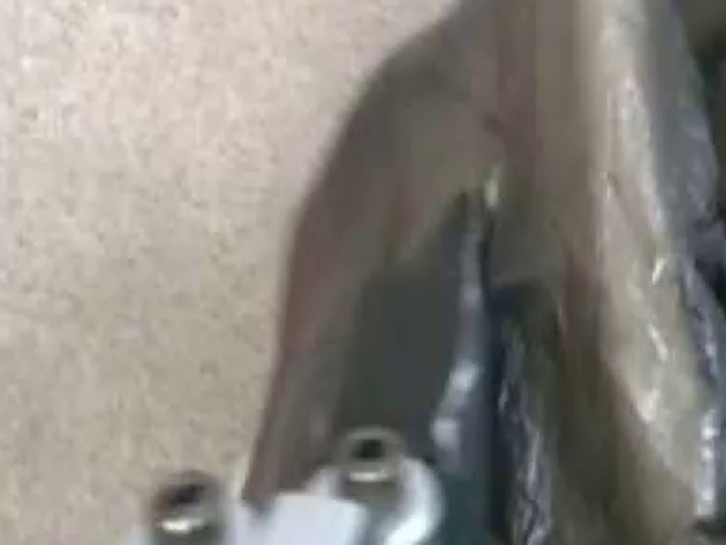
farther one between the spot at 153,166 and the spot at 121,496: the spot at 153,166
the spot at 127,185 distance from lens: 34 centimetres
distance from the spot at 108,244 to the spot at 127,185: 2 centimetres
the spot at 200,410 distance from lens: 32 centimetres
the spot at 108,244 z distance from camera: 32 centimetres
